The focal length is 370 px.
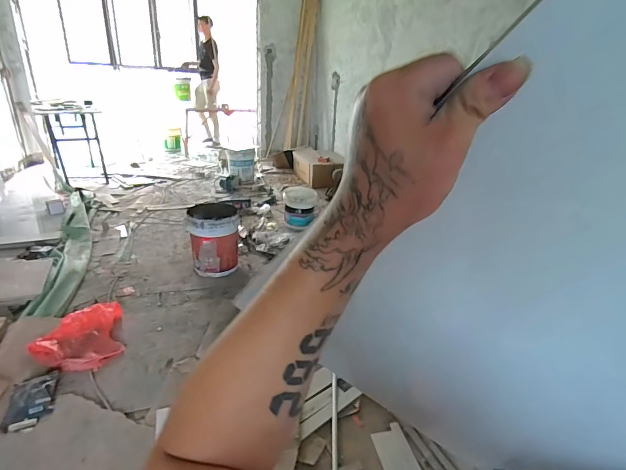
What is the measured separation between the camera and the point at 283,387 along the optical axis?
0.25m

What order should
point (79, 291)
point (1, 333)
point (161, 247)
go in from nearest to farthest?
point (1, 333)
point (79, 291)
point (161, 247)

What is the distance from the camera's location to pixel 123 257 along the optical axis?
2.27 m

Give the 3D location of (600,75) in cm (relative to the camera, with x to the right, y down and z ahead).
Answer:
(28.3, -15.7, 36.7)

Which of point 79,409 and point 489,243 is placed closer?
point 489,243

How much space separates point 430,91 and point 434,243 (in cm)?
46.2

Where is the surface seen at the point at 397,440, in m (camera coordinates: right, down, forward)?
(0.272, 0.662, 1.199)

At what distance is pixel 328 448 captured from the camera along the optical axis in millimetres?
1202

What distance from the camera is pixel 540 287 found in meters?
0.50

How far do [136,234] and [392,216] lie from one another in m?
2.71

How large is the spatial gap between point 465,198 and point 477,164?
0.06 metres

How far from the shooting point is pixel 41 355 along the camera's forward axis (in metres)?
1.48

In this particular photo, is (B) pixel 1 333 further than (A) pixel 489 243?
Yes

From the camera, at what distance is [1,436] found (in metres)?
1.16

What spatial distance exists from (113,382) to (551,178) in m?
1.55

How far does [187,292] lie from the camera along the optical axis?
2.02 m

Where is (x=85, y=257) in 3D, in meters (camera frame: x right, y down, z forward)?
(-1.354, 0.131, 2.206)

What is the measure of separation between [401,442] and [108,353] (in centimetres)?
119.1

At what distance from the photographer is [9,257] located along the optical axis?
2.10 meters

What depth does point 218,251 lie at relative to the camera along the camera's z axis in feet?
6.97

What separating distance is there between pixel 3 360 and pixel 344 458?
1313mm

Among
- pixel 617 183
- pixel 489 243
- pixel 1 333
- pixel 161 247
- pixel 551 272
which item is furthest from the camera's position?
pixel 161 247

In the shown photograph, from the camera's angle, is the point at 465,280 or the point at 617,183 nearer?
the point at 617,183
